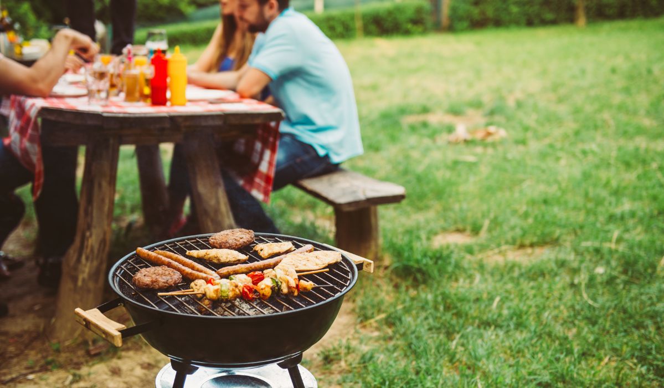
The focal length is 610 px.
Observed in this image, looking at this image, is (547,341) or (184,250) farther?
(547,341)

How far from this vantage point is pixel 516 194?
16.2 ft

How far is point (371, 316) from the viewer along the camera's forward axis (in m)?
3.37

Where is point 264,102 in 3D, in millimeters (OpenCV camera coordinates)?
(-438, -594, 3975)

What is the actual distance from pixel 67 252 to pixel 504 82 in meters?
7.84

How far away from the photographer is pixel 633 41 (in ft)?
41.7

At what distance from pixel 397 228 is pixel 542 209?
3.71 feet

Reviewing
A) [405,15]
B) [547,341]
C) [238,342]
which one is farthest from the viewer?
[405,15]

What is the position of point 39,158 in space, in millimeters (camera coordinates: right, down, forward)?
(-1551, -189, 3246)

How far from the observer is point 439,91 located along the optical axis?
9375 millimetres

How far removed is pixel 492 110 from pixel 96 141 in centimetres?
568

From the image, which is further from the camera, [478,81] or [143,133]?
[478,81]

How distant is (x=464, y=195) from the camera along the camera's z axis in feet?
16.4

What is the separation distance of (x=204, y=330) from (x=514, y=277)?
243 centimetres

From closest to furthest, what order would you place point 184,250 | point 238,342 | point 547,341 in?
point 238,342 → point 184,250 → point 547,341

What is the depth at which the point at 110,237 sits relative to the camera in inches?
124

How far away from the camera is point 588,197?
479 cm

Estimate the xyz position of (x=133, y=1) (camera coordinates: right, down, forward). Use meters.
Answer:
(-1.74, -1.68, 5.37)

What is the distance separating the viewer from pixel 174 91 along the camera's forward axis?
316cm

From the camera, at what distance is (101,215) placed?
10.2 ft

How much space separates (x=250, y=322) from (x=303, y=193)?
3630 mm

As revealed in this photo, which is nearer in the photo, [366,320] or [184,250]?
[184,250]

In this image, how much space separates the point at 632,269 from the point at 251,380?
2.52 meters
